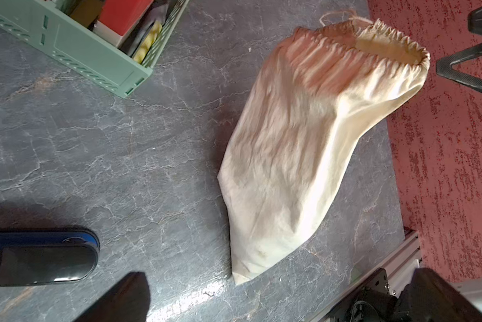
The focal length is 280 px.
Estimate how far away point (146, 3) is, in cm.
21.3
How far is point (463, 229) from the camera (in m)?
0.700
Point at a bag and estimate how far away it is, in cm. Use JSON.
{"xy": [340, 73], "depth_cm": 21.9}
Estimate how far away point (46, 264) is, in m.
0.209
